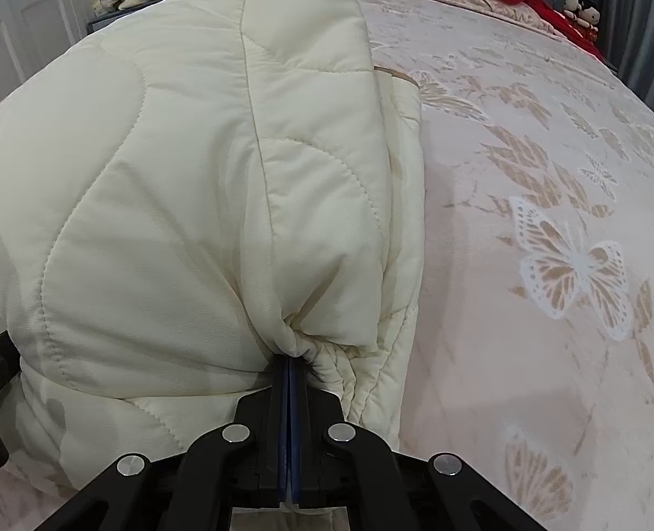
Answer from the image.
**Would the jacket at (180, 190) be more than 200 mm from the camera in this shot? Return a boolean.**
False

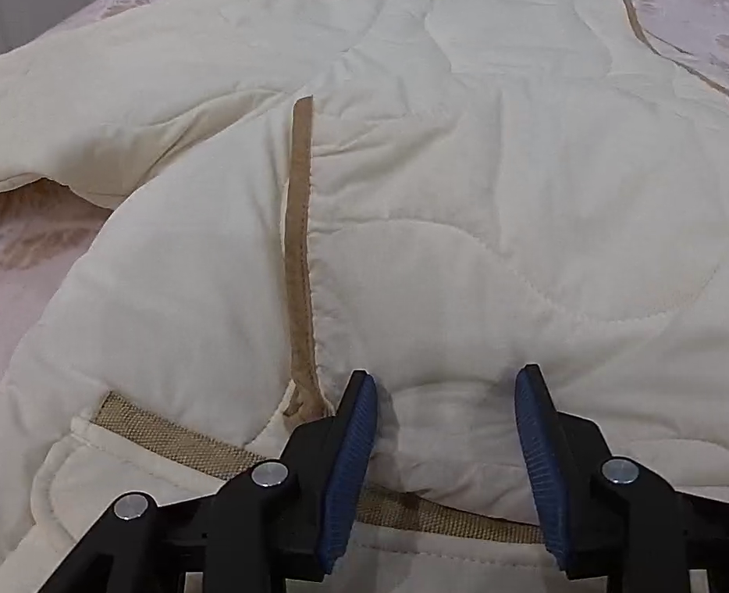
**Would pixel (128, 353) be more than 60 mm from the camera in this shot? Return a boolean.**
True

